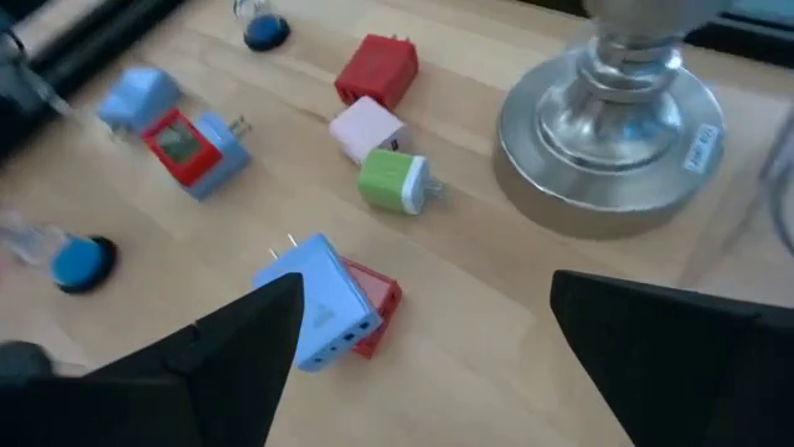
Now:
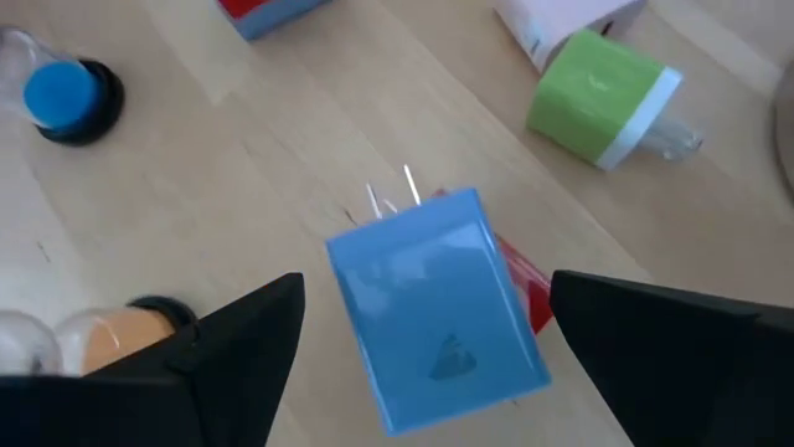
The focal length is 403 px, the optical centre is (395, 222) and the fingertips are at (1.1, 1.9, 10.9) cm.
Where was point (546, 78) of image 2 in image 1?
[361, 176]
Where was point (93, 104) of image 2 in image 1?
[99, 262]
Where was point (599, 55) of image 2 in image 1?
[384, 158]
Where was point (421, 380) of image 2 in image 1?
[310, 329]
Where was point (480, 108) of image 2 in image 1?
[342, 202]
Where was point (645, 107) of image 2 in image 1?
[410, 176]
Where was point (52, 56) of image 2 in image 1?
[73, 238]
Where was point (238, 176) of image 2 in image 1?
[201, 280]
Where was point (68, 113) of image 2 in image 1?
[81, 271]
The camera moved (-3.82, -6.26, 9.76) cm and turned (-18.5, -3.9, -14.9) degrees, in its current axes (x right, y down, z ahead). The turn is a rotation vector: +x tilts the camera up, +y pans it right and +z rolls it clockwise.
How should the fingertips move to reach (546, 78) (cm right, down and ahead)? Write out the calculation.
Match in image 1: (361, 176)
Lens distortion: small
Corrected for the turn = (361, 176) rotated by (18.5, 3.9, 14.9) degrees = (419, 31)
Disparity in x = 419 - 546 = -127 px
Pixels from centre = 419 - 395 = 24 px
Depth = (focal length * move right - pixels from centre * move ahead) / disparity = (403 * (-3.82) - 24 * 9.76) / (-127) = (-1539.46 - 234.24) / (-127) = -1773.7 / (-127) = 14.0 cm
Right of the camera = (x - centre x) * depth / focal length = (546 - 395) * 14.0 / 403 = 5.2 cm
Down from the camera = (y - centre y) * depth / focal length = (78 - 222) * 14.0 / 403 = -5.0 cm
Offset = (right, down, depth) - fingertips = (5.2, -5.0, 14.0) - (1.1, 1.9, 10.9) = (4.1, -6.9, 3.1) cm
Between the fingers? no
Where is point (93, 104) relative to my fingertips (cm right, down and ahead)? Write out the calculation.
Match in image 1: (99, 262)
Lens distortion: small
Corrected for the turn = (99, 262) rotated by (18.5, 3.9, 14.9) degrees = (142, 57)
Disparity in x = 142 - 93 = 49 px
Pixels from centre = 142 - 395 = -253 px
Depth = (focal length * move right - pixels from centre * move ahead) / disparity = (403 * (-3.82) - (-253) * 9.76) / 49 = (-1539.46 - (-2469.28)) / 49 = 929.82 / 49 = 19.0 cm
Right of the camera ~ -14.4 cm
Down from the camera ~ -5.6 cm
Offset = (right, down, depth) - fingertips = (-14.4, -5.6, 19.0) - (1.1, 1.9, 10.9) = (-15.5, -7.5, 8.1) cm
Between the fingers? no
